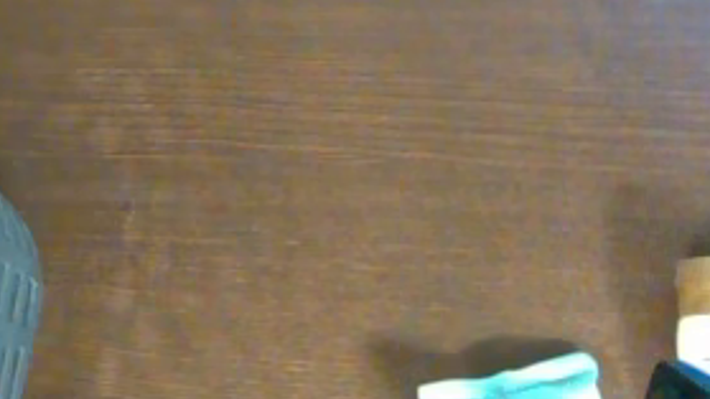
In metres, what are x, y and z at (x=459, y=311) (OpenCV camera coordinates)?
(0.050, 0.054, 0.428)

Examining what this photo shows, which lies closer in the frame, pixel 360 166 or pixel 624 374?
pixel 624 374

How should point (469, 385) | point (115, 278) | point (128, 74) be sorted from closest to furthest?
point (469, 385) → point (115, 278) → point (128, 74)

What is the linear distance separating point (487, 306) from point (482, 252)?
0.027 meters

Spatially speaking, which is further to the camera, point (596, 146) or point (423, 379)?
point (596, 146)

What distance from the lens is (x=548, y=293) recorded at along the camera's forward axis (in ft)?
1.409

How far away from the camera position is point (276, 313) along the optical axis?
428 mm

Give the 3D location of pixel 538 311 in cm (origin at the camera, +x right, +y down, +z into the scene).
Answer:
(8.8, 5.4, 42.7)

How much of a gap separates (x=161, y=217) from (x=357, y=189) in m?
0.106

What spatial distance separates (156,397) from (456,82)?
23.0cm

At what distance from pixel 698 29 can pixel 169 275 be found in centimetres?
31.2

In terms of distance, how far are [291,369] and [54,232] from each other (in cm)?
14.9

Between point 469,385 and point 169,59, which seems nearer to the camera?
point 469,385

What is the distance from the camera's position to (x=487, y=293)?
16.92 inches

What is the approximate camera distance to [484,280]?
0.431 metres

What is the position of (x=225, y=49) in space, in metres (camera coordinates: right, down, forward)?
(-0.075, -0.086, 0.466)

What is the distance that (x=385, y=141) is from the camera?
0.451m

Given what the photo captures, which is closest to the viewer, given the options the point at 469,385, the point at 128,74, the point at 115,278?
the point at 469,385

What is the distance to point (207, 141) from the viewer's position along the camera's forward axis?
45.2cm

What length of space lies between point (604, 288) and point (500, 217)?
59mm

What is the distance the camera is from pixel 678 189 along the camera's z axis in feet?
1.450

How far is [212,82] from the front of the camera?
461 millimetres

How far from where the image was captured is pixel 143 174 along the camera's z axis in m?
0.448
